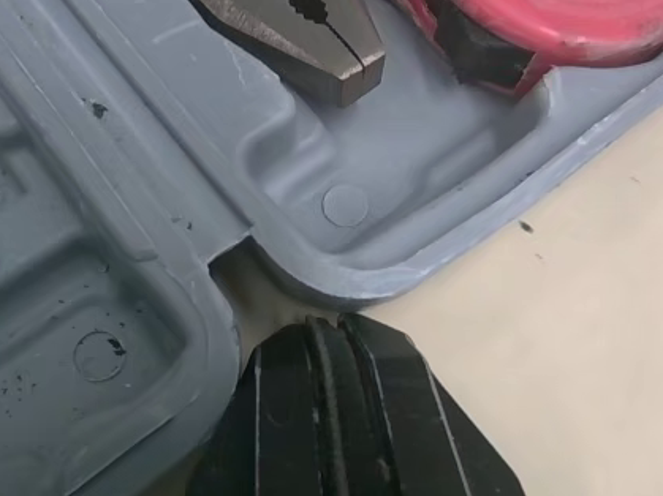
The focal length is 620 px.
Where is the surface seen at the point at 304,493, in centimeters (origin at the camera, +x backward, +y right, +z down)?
(-6.0, -0.3, 2.4)

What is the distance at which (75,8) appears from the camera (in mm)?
99

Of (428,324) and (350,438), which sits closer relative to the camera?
(350,438)

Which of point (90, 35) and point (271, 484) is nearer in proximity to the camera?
point (271, 484)

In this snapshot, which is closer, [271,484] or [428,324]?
[271,484]

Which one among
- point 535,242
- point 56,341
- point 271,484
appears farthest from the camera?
point 535,242

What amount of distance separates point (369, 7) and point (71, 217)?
0.067 meters

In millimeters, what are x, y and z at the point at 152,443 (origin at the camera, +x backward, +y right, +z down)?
(-77, -23, 25)

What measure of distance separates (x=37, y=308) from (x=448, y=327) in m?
0.064

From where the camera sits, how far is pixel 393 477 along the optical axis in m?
0.061

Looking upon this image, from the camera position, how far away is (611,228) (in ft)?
0.363

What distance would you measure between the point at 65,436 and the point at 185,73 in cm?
5.8

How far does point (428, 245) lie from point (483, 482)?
0.136 ft

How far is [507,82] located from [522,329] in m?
0.043

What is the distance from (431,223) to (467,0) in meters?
0.039

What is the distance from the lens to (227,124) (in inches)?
3.80

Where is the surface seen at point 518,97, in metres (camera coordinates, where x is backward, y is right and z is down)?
(-0.113, 0.033, -0.027)

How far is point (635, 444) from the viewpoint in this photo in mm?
100

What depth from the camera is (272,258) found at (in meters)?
0.090

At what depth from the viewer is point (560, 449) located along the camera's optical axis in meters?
0.098

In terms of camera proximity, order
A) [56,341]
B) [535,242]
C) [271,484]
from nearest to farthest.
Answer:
1. [271,484]
2. [56,341]
3. [535,242]

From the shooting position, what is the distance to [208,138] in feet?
0.309

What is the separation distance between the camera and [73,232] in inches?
3.53
